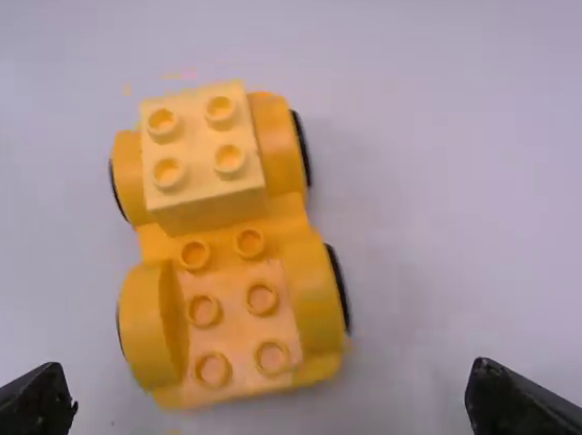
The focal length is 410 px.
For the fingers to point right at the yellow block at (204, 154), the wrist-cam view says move up.
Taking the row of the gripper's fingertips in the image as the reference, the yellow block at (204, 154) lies above it.
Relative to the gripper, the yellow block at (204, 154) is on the left.
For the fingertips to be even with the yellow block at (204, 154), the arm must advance 0.037 metres.
